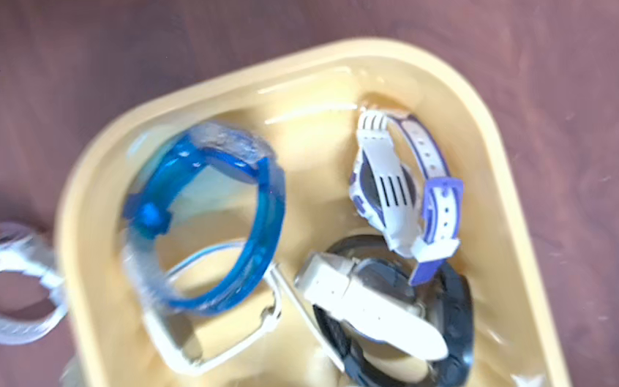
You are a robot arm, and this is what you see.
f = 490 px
Query: Tell me the distance between the camera and the point at (529,23).
[A] 12.3 cm
[B] 8.6 cm
[C] 17.5 cm
[D] 24.9 cm
Result: D
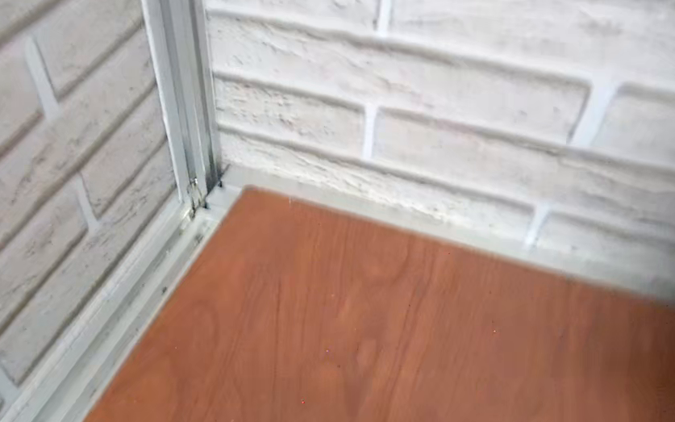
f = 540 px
Query: Tell me the distance between the camera and the point at (426,132).
[A] 23.0 cm
[B] 44.4 cm
Result: B
